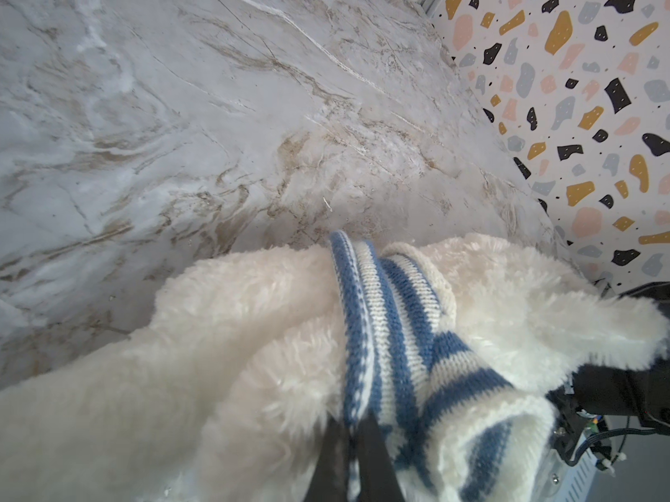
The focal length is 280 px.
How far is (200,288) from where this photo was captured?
12.6cm

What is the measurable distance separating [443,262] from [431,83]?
52.1 centimetres

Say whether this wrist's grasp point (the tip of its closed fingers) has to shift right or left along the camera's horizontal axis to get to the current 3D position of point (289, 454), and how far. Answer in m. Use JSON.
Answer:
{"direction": "left", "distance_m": 0.018}

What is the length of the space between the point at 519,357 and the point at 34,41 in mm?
412

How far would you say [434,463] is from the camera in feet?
0.256

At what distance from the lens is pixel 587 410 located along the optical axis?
351 millimetres

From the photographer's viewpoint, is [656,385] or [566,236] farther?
[566,236]

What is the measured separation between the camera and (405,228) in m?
0.362

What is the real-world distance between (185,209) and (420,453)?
24.9cm

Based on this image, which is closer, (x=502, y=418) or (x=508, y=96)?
(x=502, y=418)

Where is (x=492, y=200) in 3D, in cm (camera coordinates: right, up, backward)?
(27.9, 8.2, -48.5)

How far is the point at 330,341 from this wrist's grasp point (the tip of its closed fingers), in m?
0.027

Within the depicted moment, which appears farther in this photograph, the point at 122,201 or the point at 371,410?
the point at 122,201

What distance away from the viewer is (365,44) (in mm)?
489

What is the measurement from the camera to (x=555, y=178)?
0.602 m

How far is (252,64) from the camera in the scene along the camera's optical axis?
0.358m

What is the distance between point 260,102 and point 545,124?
1.981ft

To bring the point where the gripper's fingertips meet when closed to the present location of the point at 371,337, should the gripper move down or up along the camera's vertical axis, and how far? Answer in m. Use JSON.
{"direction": "up", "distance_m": 0.028}

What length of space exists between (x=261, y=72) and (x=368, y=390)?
0.379 metres

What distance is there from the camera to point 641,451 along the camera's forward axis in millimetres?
401

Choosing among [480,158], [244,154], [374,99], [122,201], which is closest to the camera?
[122,201]

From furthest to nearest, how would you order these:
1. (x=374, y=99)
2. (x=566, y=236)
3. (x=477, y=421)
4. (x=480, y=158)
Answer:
(x=566, y=236), (x=480, y=158), (x=374, y=99), (x=477, y=421)

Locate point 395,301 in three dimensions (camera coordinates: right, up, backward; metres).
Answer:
(0.023, -0.019, -0.106)

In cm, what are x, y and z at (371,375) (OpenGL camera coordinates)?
(1.1, -3.6, -8.5)

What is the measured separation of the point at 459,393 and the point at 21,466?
0.477 ft

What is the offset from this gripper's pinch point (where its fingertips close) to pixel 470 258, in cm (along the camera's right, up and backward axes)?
(6.5, 5.1, -5.0)

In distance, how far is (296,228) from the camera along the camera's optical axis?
295 millimetres
